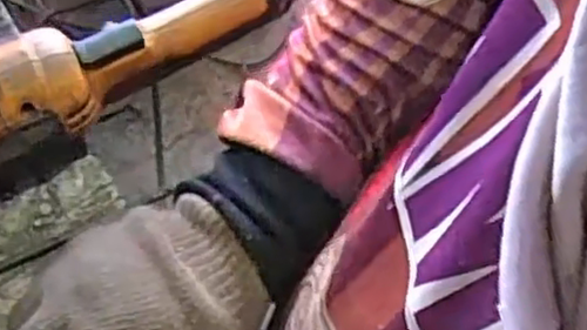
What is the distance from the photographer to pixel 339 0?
1.237 feet

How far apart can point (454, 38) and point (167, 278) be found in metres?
0.170

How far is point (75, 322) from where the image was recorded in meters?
0.326

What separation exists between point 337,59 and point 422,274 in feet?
0.444

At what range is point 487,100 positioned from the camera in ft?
0.840

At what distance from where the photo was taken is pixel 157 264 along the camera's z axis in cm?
34.1

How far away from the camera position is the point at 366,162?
38.2 centimetres

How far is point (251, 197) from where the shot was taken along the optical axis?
36.7 cm

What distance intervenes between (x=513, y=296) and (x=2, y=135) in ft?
0.830

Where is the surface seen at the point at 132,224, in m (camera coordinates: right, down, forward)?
(-0.078, 0.029, 0.365)

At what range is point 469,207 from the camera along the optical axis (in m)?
0.251

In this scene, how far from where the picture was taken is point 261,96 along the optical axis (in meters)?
0.384

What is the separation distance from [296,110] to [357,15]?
0.053 metres

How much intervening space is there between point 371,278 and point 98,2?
1.299 m

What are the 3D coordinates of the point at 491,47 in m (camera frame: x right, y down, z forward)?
(0.060, -0.037, 0.256)

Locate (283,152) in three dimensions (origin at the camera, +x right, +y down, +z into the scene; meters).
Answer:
(-0.006, -0.006, 0.363)

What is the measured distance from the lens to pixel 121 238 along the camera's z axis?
1.172 feet
